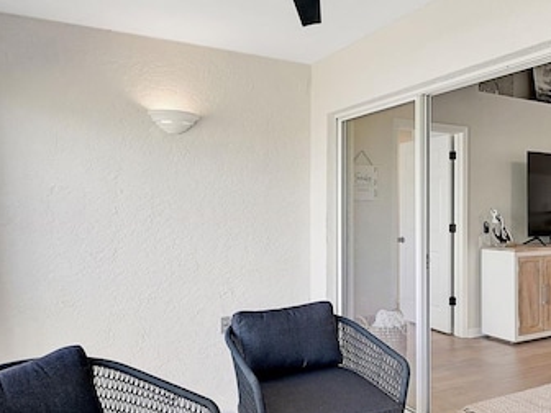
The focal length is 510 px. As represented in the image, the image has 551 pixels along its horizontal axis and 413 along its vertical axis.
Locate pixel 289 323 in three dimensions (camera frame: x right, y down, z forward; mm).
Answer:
(82, 617, 2693)

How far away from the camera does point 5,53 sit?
3.10m

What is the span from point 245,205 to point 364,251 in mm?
934

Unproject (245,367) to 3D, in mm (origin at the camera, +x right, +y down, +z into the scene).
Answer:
(-126, 711, 2271)

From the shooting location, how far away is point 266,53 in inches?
146

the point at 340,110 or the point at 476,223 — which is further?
the point at 476,223

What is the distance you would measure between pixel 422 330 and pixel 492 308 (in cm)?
205

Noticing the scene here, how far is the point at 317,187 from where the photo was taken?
153 inches

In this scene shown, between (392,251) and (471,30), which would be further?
(392,251)

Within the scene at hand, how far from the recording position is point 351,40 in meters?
3.39

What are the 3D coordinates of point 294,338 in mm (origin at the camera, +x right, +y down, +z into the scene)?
(106, 689, 2667)

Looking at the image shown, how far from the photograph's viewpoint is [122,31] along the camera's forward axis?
3352mm

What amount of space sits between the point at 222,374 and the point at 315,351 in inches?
46.3

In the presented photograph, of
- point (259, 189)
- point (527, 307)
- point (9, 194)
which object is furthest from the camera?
point (527, 307)

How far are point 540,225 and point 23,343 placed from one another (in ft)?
15.0

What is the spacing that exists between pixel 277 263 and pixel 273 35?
64.2 inches

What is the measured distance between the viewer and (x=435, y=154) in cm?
483

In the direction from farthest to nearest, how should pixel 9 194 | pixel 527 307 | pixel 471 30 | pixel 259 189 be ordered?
pixel 527 307 > pixel 259 189 > pixel 9 194 > pixel 471 30

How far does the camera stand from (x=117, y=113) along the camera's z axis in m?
3.35

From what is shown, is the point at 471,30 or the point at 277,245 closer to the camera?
the point at 471,30

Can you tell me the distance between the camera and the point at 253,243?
148 inches

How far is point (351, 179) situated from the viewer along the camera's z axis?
3.74 meters

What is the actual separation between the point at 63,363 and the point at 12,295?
1.35 meters
